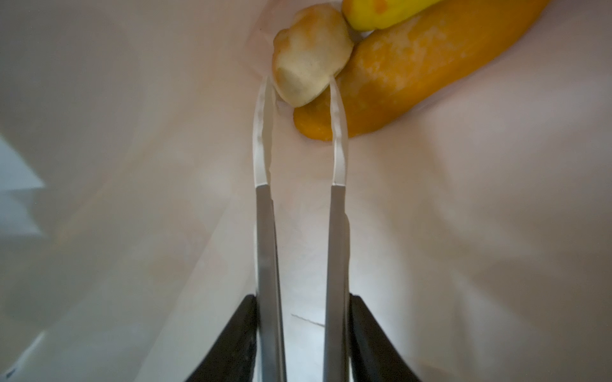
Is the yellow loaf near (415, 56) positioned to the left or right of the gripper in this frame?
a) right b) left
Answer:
a
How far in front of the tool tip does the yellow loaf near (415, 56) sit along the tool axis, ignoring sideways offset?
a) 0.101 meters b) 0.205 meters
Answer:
a
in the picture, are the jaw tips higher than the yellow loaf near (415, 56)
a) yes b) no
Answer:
b
